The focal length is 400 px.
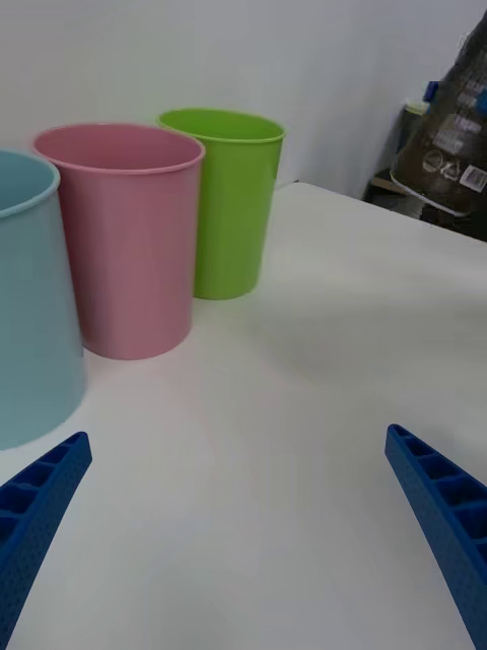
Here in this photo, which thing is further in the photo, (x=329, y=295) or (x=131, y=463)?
(x=329, y=295)

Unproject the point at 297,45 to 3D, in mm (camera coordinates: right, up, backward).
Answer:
(107, 539, -756)

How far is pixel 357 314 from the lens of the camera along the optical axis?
0.57 metres

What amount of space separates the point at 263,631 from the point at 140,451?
6.52 inches

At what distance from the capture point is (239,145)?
0.43m

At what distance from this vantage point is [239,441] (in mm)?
379

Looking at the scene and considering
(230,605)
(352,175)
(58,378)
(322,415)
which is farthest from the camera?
(352,175)

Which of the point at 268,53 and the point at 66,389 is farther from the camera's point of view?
the point at 268,53

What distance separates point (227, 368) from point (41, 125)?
1.111 feet

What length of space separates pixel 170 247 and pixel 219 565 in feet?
0.89

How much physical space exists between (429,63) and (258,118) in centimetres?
107.9

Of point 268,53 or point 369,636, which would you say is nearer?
point 369,636

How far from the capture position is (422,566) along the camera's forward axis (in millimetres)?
320

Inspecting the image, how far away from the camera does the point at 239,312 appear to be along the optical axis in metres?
0.54

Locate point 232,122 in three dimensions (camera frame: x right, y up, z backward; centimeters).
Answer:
(-1.3, 28.2, -54.6)

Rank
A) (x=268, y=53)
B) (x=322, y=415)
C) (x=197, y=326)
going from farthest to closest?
(x=268, y=53) → (x=197, y=326) → (x=322, y=415)

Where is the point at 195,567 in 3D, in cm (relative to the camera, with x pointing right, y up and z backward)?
(-3.4, -17.4, -28.8)

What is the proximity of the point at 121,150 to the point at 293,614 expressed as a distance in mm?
457

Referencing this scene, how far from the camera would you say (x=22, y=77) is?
400 millimetres

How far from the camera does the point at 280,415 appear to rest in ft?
1.34

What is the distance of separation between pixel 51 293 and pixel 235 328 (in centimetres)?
25.4

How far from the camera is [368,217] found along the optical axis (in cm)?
86.2

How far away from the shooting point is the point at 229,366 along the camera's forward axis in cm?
45.6
